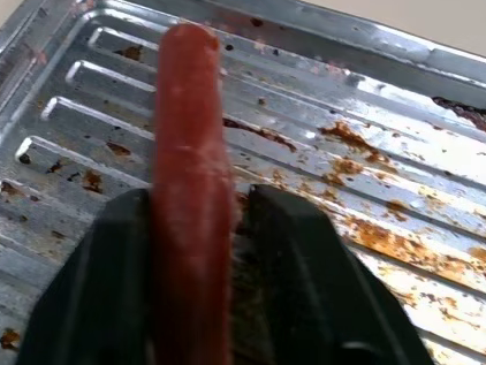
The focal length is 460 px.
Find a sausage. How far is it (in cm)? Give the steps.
Location: (194, 210)
Opposite edges: (153, 232), (230, 232)
Size in the image = 230 − 153 = 77 px
True size ≈ 1.5 cm
Depth = focal length × true size / size in the image = 460 × 1.5 / 77 = 9.0 cm
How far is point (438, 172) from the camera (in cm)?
10.7
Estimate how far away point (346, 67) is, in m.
0.118
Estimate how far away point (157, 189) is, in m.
0.092
